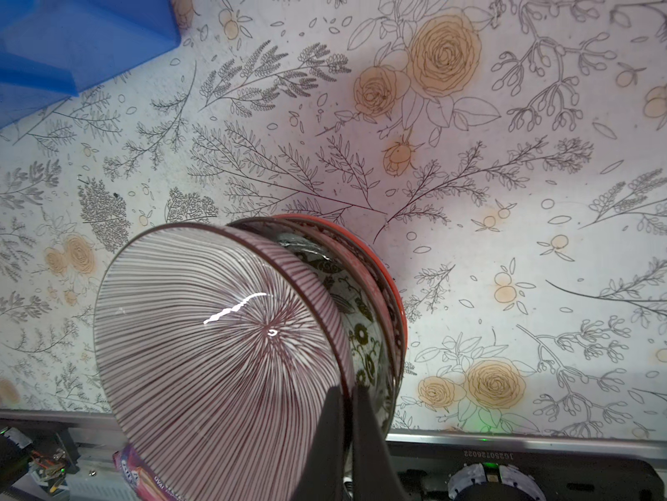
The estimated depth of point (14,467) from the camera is 40.3 cm.
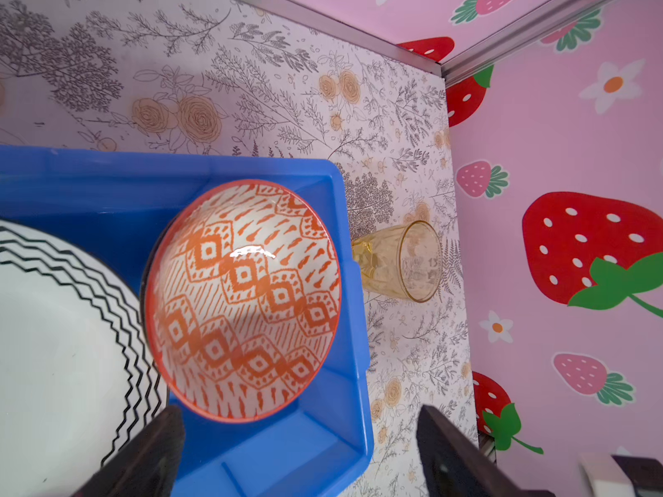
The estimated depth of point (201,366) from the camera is 15.1 cm.
